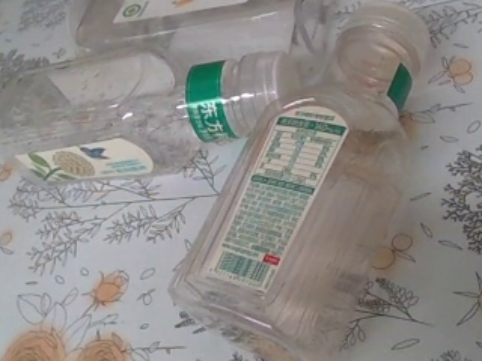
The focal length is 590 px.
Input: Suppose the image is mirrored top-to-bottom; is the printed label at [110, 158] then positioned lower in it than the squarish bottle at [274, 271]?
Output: Yes
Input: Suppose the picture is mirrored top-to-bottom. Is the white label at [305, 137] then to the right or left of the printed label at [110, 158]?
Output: Right
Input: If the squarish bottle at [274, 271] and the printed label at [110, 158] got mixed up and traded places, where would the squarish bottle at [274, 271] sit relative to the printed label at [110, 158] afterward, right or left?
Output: Left
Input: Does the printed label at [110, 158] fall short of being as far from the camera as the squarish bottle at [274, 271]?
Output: No
